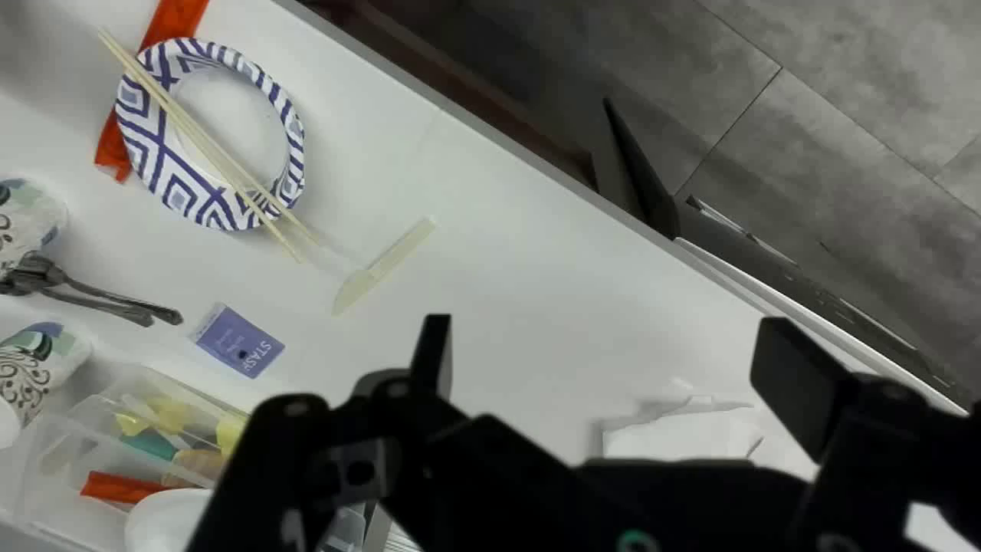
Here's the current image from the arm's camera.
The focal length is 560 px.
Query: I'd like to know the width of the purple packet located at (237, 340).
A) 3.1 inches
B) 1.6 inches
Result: A
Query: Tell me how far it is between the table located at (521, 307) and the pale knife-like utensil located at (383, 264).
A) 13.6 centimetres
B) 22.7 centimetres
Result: A
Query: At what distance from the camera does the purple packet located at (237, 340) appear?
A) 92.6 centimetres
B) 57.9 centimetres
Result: B
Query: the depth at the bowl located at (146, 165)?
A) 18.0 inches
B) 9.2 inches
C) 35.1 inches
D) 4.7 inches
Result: A
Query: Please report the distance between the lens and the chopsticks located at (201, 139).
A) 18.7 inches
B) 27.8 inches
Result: A
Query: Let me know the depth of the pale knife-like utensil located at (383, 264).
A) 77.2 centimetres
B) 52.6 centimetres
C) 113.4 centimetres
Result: B
